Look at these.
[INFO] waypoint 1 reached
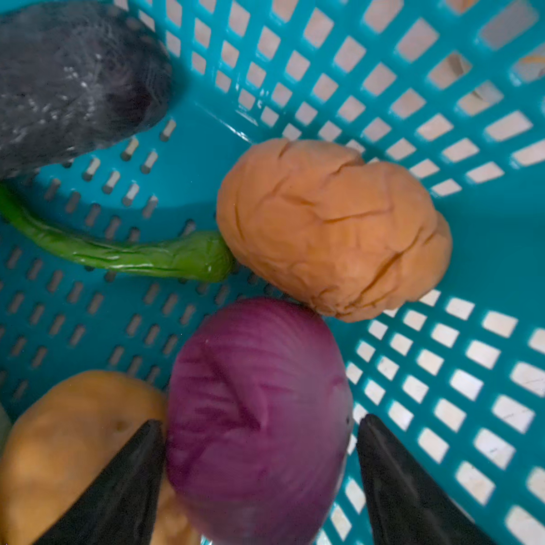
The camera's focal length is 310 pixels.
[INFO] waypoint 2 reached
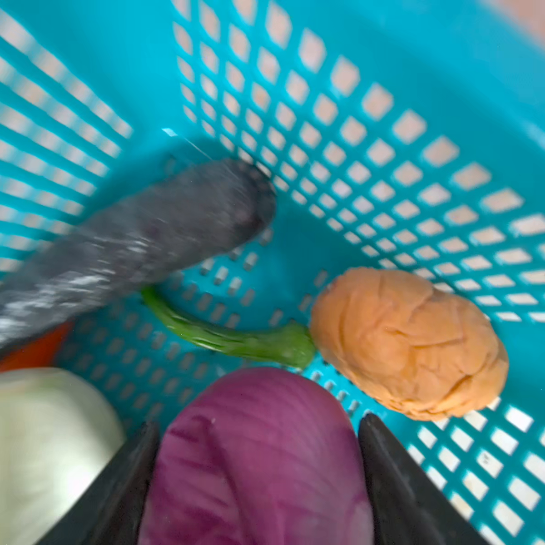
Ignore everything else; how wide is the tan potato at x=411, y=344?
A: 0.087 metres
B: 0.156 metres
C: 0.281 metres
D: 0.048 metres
D

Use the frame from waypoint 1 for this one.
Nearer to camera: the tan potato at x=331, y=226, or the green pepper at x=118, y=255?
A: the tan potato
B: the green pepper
A

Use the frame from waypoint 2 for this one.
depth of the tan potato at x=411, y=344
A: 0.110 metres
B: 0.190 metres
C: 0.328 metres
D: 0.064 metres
A

